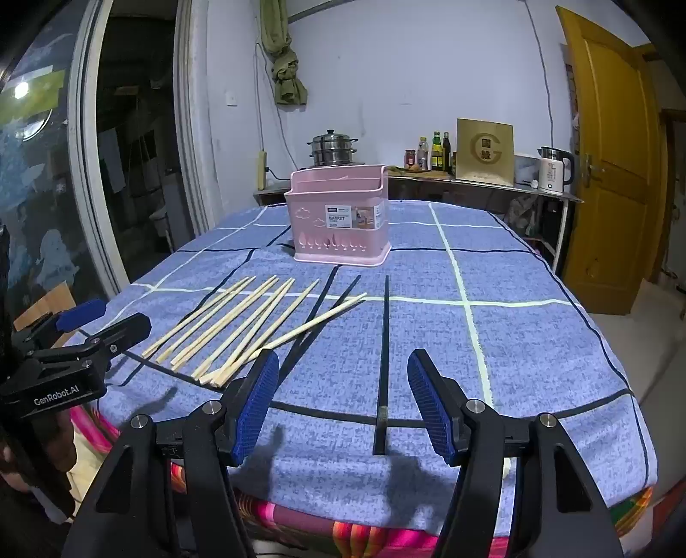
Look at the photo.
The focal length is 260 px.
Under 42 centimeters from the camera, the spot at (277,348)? Yes.
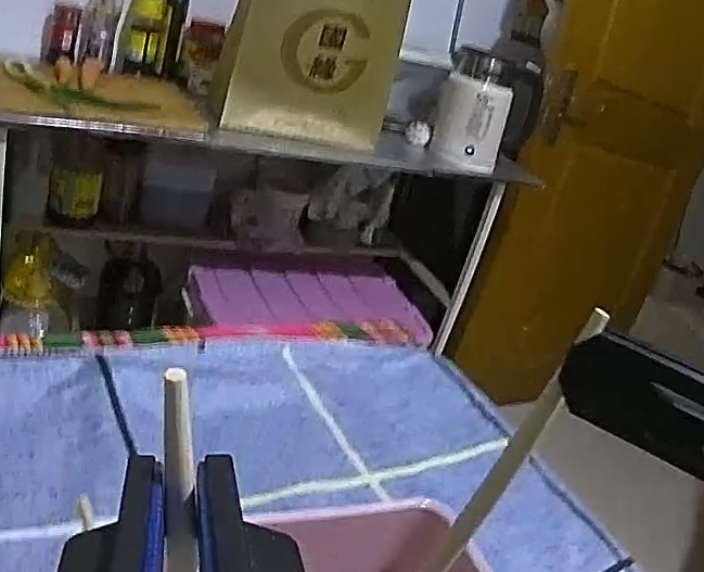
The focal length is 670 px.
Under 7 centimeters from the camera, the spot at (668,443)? No.
